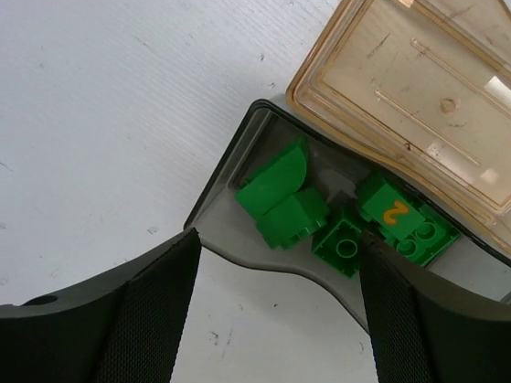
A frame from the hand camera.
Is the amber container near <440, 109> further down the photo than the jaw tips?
no
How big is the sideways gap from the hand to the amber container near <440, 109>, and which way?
91mm right
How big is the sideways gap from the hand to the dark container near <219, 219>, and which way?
33mm left
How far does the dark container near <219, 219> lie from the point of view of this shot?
194mm
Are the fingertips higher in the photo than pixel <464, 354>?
yes
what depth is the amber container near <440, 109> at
207mm
